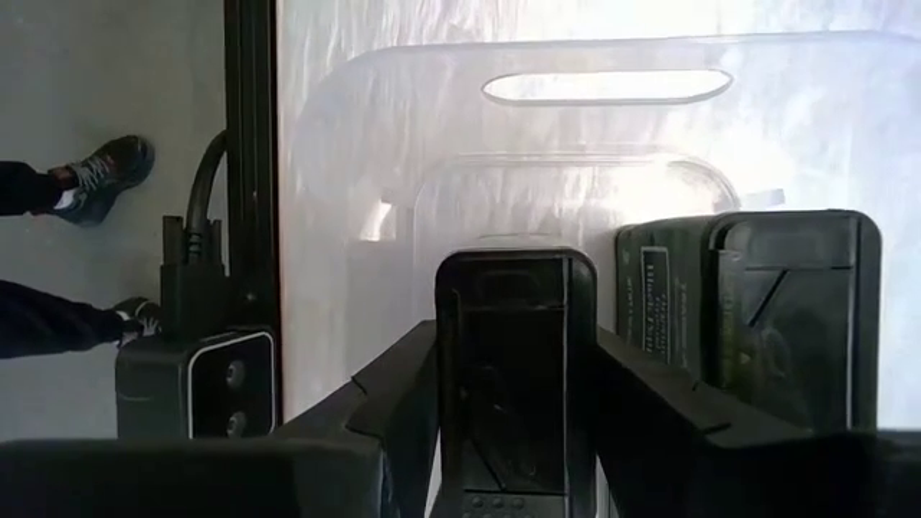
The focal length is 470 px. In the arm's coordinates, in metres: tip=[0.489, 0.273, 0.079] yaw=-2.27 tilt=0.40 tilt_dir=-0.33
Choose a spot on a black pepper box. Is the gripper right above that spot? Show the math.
Black pepper box: at (517, 361)
Going straight down, the gripper lands at: (511, 342)
Offset right in the image ≈ 0.003 m
Offset up in the image ≈ 0.000 m
Image right, in the arm's axes = (cos(yaw), sin(yaw)) = (cos(-2.27), sin(-2.27)) = (-0.644, -0.765)
Image up, in the arm's axes = (-sin(yaw), cos(yaw)) = (0.765, -0.644)
Move = offset right × image right + offset up × image up = 0.003 × (-0.644, -0.765) + 0.000 × (0.765, -0.644) = (-0.002, -0.002) m
New position = tip + move = (0.489, 0.273) + (-0.002, -0.002) = (0.487, 0.271) m
Distance to move = √((-0.002)² + (-0.002)²) = 0.003 m
Lined up (within 0.02 m)? 0.003 < 0.02, so yes
